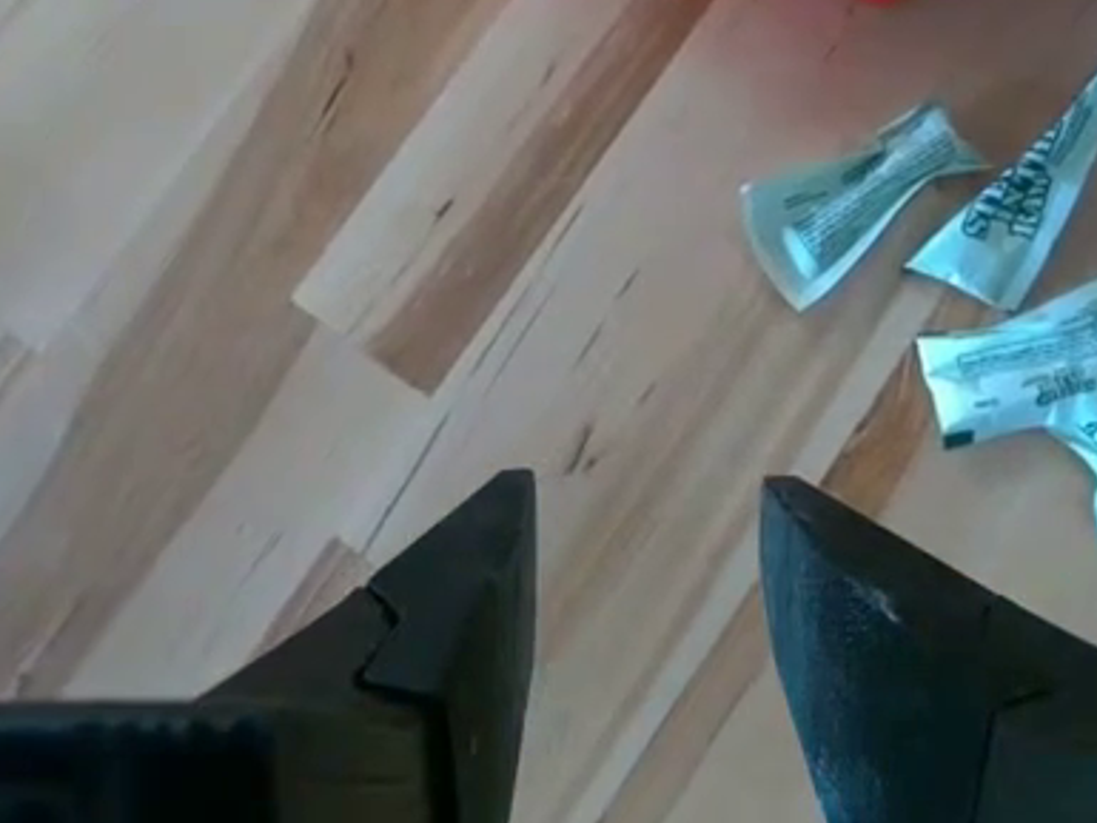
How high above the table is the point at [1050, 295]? It's 0.0 cm up.
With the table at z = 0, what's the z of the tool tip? The tips are 10.9 cm up.
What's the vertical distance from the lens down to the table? It's 22.0 cm up.
